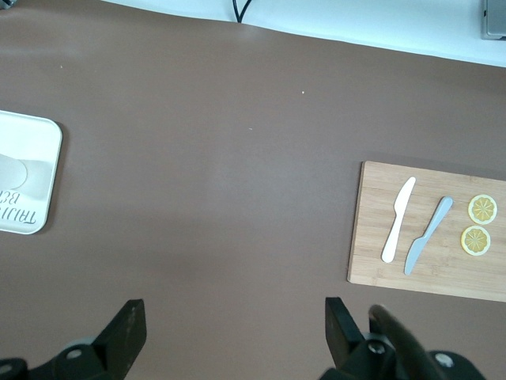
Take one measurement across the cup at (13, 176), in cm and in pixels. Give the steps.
Real size ≈ 5.7 cm
Opposite edges: (13, 158), (13, 188)
Size in the image = 188 - 158 = 30 px
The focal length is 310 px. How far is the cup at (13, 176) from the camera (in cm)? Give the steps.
Depth = focal length * real size / size in the image = 310 * 5.7 / 30 = 58.9 cm
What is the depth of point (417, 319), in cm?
60.2
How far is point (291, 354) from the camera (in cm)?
59.1
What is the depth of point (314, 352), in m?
0.59
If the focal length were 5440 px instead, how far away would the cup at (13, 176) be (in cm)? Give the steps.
Depth = focal length * real size / size in the image = 5440 * 5.7 / 30 = 1033.6 cm
